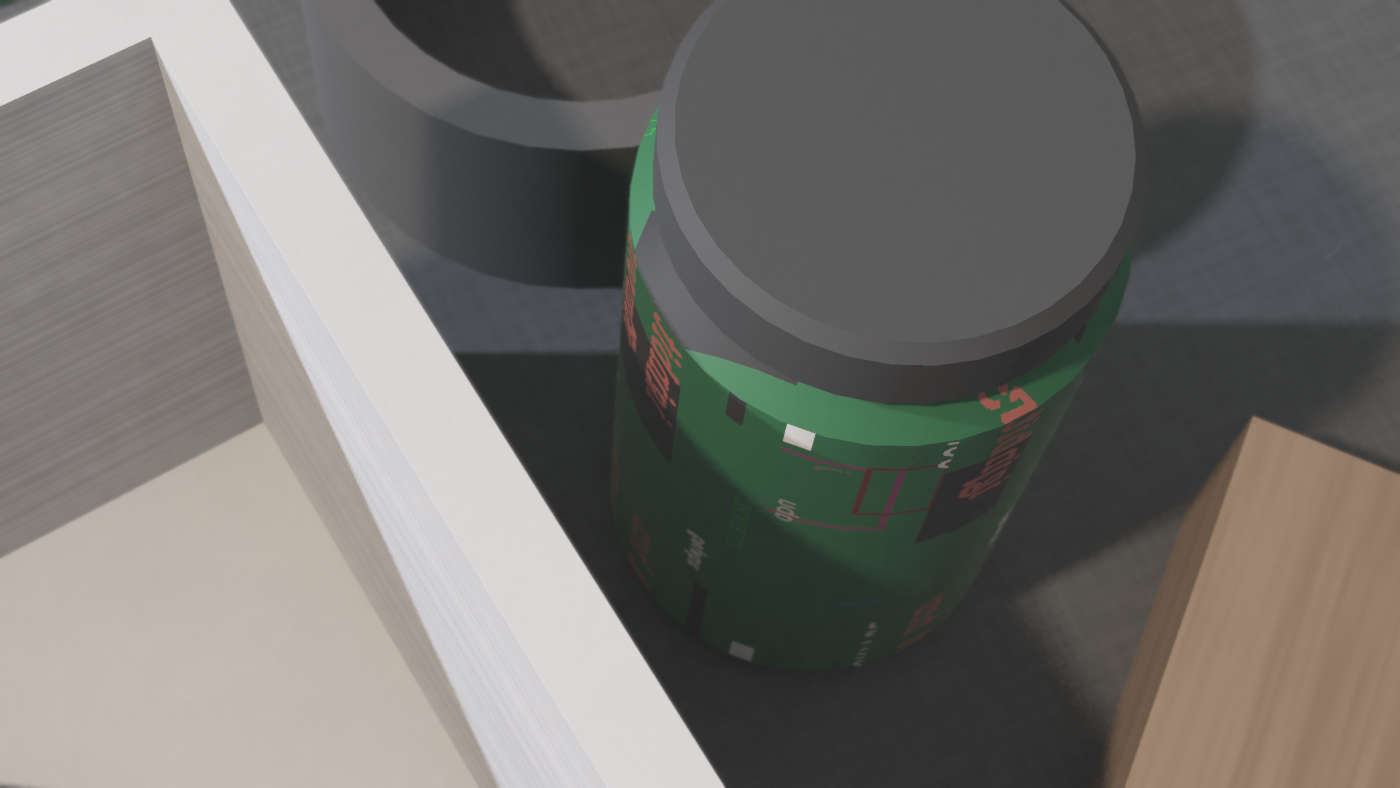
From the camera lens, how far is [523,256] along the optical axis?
1.247ft

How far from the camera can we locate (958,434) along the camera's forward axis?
273 mm

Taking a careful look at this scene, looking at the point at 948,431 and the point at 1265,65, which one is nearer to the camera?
the point at 948,431

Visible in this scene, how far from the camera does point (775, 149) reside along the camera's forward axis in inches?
10.43

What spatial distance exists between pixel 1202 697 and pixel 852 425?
0.290ft

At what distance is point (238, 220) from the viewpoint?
27.6 cm

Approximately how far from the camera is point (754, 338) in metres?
0.264

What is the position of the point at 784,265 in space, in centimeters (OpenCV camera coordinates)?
(1.0, -1.5, 25.9)

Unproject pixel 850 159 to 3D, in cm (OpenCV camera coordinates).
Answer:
(1.8, -2.8, 26.5)

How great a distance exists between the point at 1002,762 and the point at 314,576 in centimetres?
11.5

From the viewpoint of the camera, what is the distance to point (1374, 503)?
1.121ft

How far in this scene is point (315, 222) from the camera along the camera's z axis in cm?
25.7

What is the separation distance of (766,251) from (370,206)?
151mm

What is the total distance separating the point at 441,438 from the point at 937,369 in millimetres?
58

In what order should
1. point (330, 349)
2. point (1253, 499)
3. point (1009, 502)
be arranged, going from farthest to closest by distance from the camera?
point (1253, 499), point (1009, 502), point (330, 349)

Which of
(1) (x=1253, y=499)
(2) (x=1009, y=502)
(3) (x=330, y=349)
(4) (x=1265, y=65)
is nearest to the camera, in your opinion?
(3) (x=330, y=349)

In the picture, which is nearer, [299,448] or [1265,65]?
[299,448]

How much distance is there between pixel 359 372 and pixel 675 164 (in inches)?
1.78

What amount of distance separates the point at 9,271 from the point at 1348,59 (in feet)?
0.827

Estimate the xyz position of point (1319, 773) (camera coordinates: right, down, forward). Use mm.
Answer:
(90, 55, 324)

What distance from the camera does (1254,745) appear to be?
325 mm

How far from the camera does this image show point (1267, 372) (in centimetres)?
39.2

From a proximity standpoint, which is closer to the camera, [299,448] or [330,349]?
[330,349]
